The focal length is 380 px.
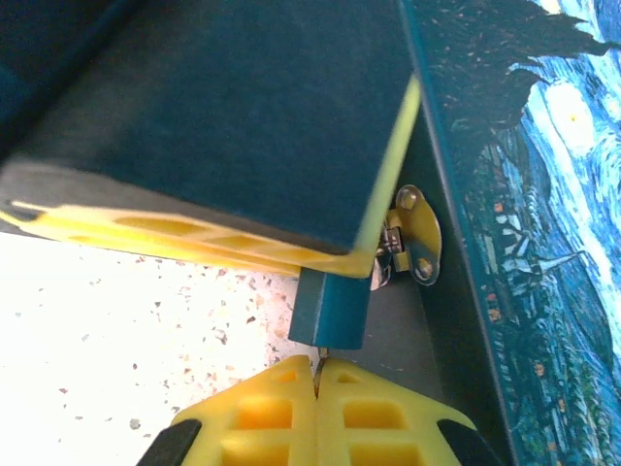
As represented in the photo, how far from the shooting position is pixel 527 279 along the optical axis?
95 millimetres

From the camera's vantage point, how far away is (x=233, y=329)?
0.446 feet

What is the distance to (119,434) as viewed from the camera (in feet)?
0.378

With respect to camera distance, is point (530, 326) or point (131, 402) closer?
point (530, 326)

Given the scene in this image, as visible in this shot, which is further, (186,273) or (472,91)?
(186,273)

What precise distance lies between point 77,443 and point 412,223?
0.115 m

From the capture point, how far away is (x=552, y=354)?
0.311 ft

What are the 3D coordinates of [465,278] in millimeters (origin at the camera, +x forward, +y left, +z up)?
(83, -34, -9)

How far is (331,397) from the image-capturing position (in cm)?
7.1

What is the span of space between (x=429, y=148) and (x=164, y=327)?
10.0cm

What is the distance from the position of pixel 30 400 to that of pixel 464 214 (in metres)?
0.128

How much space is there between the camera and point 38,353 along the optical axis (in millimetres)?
111

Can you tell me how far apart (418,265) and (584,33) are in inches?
4.02

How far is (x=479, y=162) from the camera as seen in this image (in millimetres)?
95

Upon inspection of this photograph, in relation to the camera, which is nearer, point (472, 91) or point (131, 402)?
point (472, 91)

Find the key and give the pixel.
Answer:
[322, 354]

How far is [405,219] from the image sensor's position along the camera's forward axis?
0.305 ft

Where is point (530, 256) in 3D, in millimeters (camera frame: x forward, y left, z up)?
(96, -56, -5)
